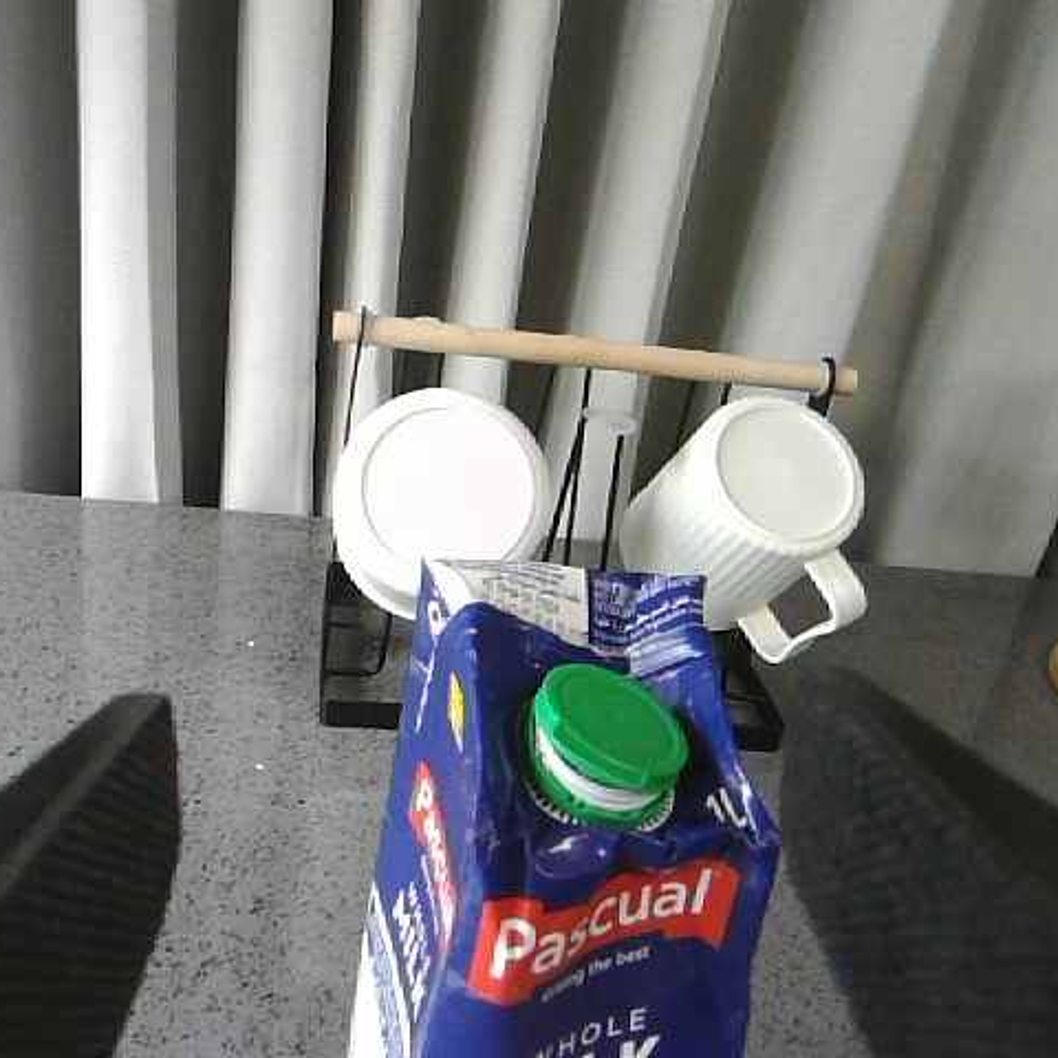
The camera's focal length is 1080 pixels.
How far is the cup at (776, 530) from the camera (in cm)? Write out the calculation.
True span ≈ 9.6 cm
Edges: (675, 456), (862, 592)
Span in pixels = √((862 − 675)² + (592 − 456)²) = 231 px
Depth = focal length × true span / span in pixels = 1080 × 9.6 / 231 = 44.9 cm
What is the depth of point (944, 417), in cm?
71.4
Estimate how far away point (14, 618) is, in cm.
54.4
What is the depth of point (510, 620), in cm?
22.3
